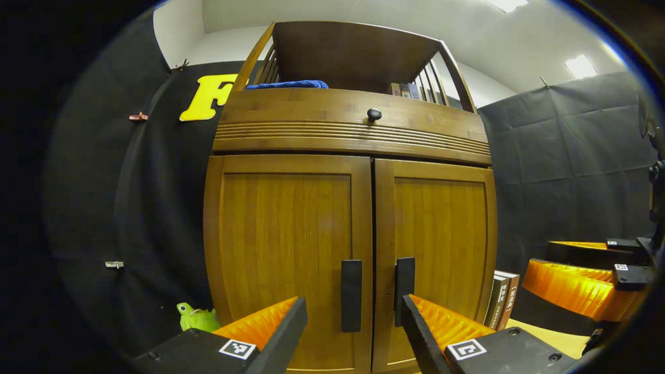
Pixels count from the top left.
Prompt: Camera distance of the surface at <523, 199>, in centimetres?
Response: Close to 80.8 cm.

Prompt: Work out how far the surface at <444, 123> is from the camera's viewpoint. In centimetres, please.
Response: Roughly 38.8 cm.

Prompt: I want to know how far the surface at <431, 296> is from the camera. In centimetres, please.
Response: 31.3 cm from the camera.

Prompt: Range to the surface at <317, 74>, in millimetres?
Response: The surface at <317, 74> sits about 800 mm away.

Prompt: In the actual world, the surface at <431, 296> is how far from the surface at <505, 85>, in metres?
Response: Close to 3.602 m.

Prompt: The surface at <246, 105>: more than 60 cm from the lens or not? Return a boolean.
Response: False

